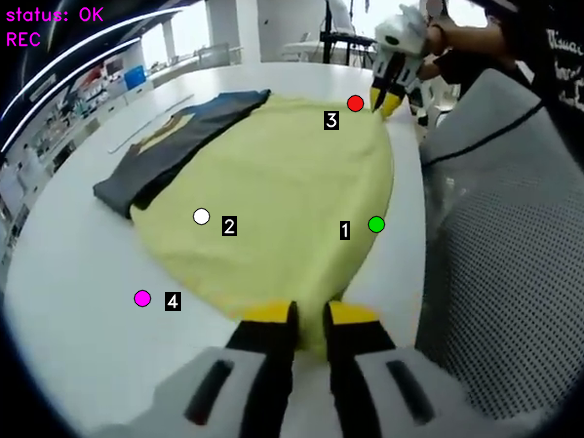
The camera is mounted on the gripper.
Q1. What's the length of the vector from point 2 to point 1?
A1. Approx. 157 mm

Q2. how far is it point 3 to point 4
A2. Approx. 428 mm

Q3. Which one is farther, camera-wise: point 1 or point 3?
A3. Point 3

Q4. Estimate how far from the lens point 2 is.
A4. Approx. 179 mm

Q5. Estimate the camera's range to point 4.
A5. Approx. 131 mm

